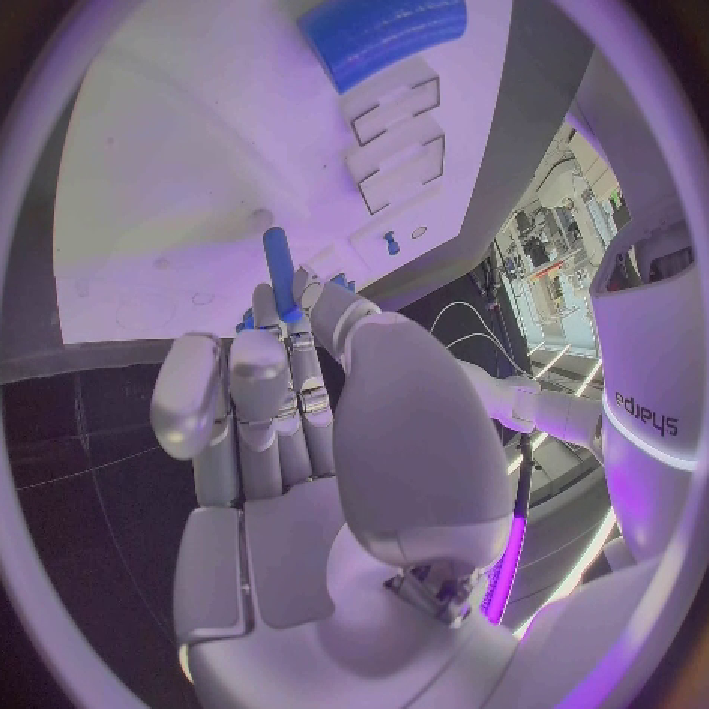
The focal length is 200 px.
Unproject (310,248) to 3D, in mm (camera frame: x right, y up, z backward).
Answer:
(-44, 85, -189)

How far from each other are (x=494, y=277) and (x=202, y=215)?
0.81 m

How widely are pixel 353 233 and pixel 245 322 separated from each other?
6.37 inches

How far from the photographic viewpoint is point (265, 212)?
0.408 ft

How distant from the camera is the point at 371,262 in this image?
27.3cm

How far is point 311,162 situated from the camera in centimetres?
10.8

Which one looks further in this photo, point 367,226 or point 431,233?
point 431,233

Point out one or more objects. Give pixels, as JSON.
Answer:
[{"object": "blue peg", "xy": [280, 272]}]

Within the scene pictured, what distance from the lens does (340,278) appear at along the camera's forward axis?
0.825 ft

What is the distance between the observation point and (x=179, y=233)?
0.09 meters

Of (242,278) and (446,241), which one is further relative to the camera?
(446,241)

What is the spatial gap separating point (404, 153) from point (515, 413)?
52.4cm

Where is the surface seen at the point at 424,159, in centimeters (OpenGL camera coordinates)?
(5.1, 11.2, -11.5)

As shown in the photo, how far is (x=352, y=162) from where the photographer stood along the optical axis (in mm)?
114

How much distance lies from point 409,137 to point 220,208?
0.13 m

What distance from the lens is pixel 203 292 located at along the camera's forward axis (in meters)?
0.15

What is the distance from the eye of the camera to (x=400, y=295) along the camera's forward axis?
1.727 feet

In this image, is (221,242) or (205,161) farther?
(221,242)
